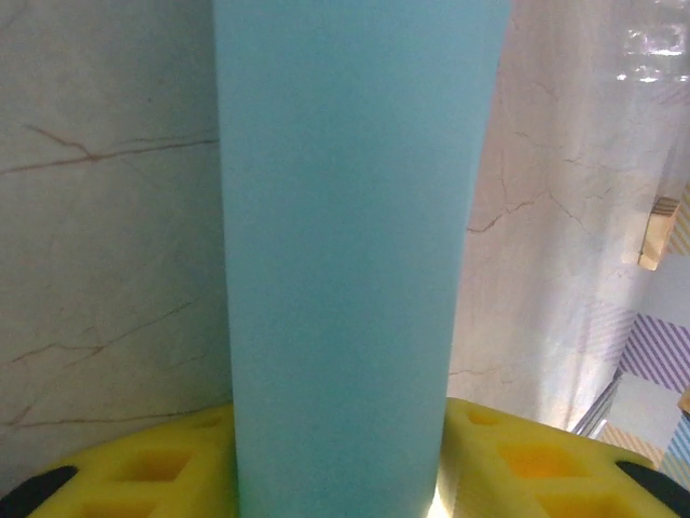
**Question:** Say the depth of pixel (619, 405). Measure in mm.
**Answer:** 602 mm.

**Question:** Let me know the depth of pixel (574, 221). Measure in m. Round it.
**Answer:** 0.22 m from the camera.

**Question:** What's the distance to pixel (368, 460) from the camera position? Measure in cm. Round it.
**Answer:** Around 7 cm.

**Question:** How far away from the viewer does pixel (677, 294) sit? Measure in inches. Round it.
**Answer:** It's roughly 21 in from the lens.

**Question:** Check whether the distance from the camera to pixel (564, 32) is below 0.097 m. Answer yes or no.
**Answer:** no

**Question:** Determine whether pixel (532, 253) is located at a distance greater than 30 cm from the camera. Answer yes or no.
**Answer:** no

